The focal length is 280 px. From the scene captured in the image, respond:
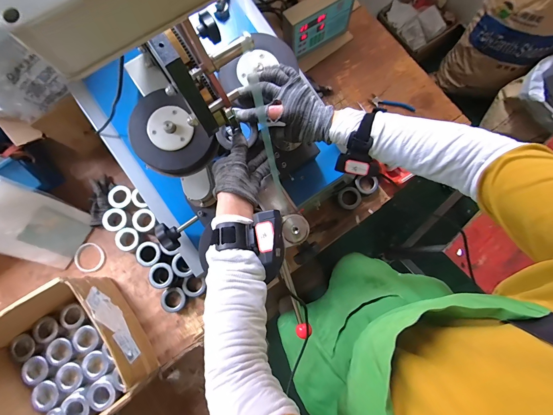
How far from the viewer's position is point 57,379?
0.721m

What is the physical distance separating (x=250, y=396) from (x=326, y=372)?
11.25 inches

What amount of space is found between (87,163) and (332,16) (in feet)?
2.916

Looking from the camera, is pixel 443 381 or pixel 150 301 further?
pixel 150 301

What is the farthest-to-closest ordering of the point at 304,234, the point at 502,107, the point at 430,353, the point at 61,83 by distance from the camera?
the point at 502,107
the point at 61,83
the point at 304,234
the point at 430,353

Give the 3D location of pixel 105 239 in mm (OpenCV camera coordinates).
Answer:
(-523, 98, 852)

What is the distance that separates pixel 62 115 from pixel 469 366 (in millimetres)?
971

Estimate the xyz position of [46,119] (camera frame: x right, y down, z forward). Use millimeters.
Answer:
(-594, -226, 720)

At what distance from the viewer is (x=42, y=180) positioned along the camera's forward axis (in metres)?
0.749

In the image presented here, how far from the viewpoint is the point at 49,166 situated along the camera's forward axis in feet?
2.825

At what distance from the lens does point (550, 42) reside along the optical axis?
1.280m

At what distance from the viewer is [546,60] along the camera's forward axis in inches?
50.32

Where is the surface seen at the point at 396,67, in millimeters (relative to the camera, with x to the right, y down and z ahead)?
(403, -470, 939)

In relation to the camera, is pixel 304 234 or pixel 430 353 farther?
pixel 304 234

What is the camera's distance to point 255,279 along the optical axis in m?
0.355

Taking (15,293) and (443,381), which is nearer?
(443,381)

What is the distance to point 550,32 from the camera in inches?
48.33

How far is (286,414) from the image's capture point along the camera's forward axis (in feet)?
0.819

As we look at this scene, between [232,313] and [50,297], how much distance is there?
78.3 cm

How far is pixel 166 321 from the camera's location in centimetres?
80.4

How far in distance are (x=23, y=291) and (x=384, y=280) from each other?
3.347ft

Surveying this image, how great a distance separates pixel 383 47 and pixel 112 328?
1.143 metres

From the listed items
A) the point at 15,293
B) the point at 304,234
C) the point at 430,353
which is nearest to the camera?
the point at 430,353
